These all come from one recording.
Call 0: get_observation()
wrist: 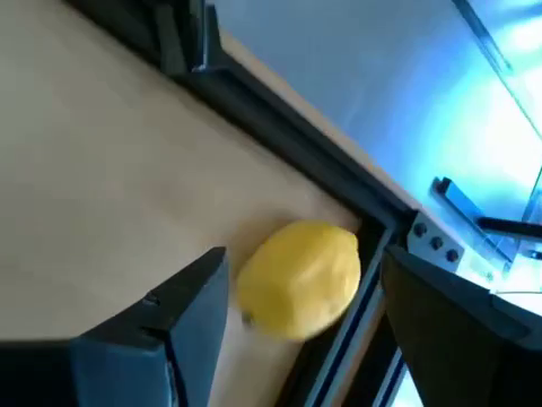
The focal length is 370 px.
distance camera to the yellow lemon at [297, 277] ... 174 mm.
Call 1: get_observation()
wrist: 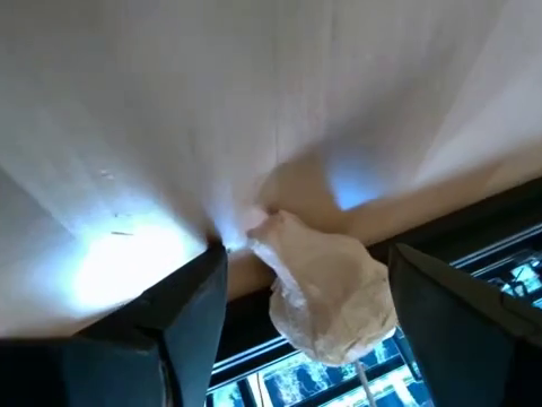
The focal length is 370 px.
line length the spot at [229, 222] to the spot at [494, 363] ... 63 mm.
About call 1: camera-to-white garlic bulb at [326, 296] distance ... 104 mm.
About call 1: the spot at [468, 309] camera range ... 69 mm.
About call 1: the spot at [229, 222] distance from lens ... 96 mm.
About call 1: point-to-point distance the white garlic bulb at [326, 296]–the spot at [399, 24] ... 70 mm.
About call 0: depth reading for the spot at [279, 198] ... 201 mm.
